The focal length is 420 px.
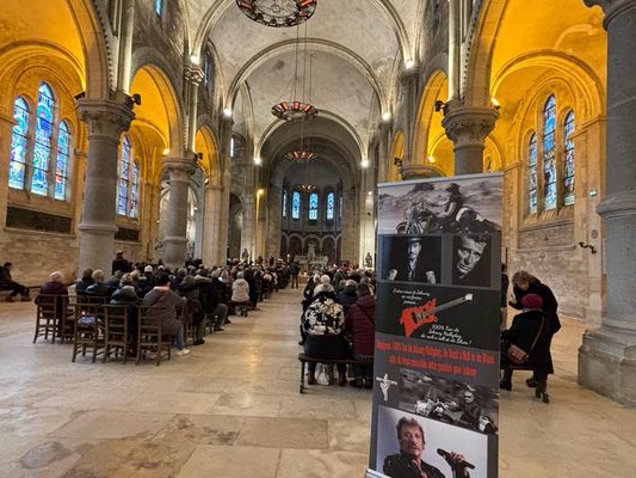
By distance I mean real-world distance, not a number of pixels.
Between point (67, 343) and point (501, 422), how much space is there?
6.66m

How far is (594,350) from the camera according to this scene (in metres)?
5.01

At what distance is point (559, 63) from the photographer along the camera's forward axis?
1191cm

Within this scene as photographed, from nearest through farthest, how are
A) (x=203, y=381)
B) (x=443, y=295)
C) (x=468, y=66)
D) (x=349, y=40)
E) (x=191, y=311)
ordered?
(x=443, y=295)
(x=203, y=381)
(x=191, y=311)
(x=468, y=66)
(x=349, y=40)

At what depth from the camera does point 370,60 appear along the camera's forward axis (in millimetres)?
22914

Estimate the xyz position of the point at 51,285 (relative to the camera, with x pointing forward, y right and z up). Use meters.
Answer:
(6.97, -4.42, -0.76)

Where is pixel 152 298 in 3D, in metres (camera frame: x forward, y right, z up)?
(5.95, -2.34, -0.83)

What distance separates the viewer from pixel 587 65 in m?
11.8

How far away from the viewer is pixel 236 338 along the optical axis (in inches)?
320

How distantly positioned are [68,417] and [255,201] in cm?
2915

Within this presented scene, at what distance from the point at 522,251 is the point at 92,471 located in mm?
15397

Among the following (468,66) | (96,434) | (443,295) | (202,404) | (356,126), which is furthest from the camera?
(356,126)

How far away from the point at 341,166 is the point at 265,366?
3705 cm

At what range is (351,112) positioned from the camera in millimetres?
30737

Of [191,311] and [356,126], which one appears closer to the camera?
[191,311]

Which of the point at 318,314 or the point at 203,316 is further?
the point at 203,316

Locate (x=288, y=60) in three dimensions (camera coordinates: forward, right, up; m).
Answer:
(26.87, -1.90, 11.32)

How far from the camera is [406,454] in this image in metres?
2.42

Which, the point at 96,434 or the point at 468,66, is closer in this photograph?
the point at 96,434

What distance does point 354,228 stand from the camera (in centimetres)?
4024

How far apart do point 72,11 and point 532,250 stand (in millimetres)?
15100

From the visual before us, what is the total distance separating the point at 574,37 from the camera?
431 inches

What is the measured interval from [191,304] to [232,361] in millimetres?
1547
